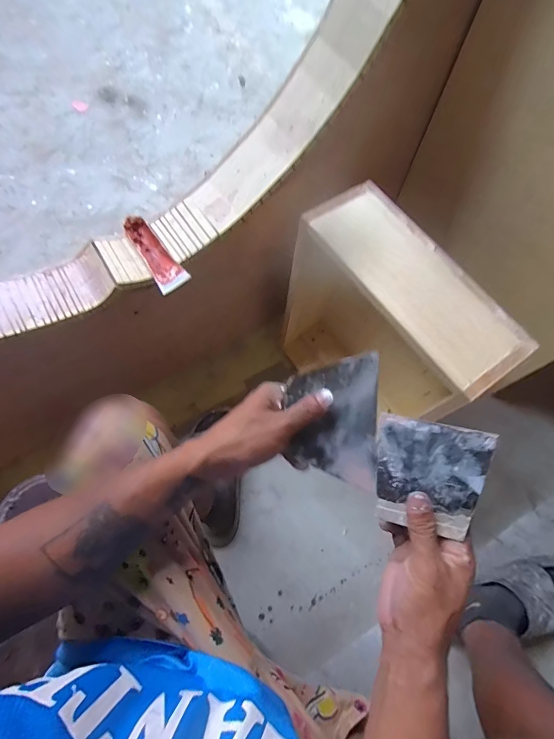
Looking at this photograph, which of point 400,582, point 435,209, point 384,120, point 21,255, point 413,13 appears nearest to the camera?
point 400,582

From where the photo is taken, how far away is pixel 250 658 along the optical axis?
375 millimetres

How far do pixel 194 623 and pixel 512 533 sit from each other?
0.78 m

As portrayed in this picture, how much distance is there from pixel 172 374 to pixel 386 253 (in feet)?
1.84

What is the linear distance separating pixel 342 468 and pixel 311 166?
0.58 metres

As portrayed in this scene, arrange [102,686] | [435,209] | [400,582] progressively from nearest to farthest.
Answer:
[102,686], [400,582], [435,209]

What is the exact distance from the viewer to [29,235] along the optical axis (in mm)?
1118

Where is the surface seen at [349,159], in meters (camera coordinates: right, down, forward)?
(0.141, -0.408, 0.719)

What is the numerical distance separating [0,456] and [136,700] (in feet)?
2.17

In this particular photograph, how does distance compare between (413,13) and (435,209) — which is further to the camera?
(435,209)

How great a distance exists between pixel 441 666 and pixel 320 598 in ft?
1.71

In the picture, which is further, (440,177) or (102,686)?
(440,177)

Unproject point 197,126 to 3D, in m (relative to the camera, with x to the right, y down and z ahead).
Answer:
(-0.280, -0.851, 1.294)

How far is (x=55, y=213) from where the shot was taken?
3.727 feet

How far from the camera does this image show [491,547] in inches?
32.63

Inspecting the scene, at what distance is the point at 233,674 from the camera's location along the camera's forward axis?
324mm

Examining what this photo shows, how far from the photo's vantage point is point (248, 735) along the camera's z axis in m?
0.27

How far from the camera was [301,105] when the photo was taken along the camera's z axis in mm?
577

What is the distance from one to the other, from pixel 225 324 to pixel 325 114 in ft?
1.50

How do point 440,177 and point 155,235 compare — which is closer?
point 155,235

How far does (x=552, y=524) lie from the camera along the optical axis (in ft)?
2.73

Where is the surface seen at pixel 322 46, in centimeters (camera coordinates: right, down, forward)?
(6.8, -47.8, 54.7)

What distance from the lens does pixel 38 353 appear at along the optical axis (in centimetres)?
61.4
